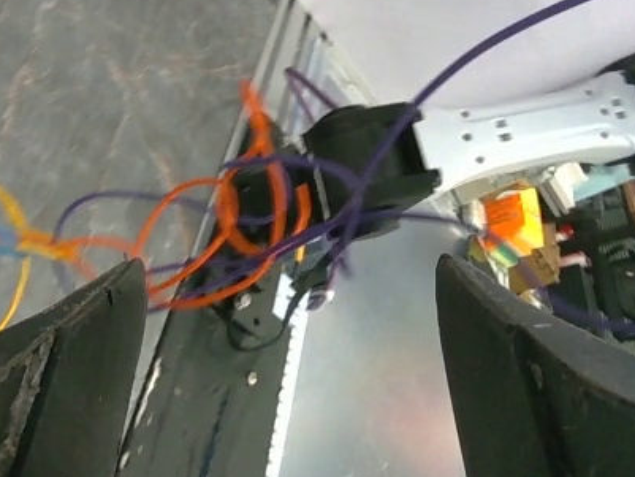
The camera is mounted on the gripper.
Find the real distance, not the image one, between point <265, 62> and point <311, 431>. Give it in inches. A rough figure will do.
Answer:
13 in.
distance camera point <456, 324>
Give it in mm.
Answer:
131 mm.
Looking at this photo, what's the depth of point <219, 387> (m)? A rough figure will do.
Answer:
0.42 m.
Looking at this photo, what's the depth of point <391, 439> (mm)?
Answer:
580 mm.
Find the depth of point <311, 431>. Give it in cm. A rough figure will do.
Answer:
49 cm.
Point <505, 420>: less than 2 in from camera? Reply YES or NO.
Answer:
NO.
